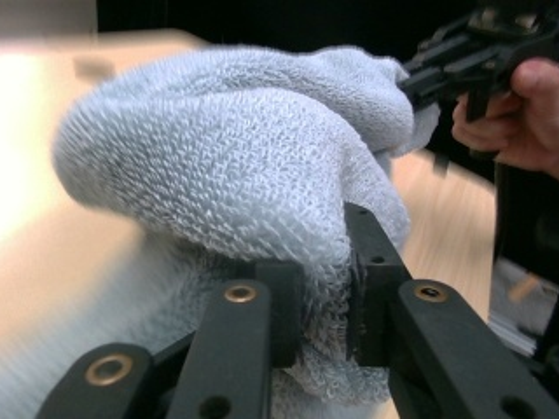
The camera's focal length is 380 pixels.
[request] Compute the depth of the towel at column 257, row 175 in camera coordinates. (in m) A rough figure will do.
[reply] Around 0.09 meters.
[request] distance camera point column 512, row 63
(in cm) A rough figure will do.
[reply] It's about 25 centimeters away.
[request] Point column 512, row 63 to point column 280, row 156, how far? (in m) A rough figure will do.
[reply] About 0.23 meters.
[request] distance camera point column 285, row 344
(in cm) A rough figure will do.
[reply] It's 8 centimeters away.
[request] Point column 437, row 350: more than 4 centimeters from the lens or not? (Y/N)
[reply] Y.
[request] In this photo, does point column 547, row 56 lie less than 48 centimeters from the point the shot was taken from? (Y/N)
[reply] Y.
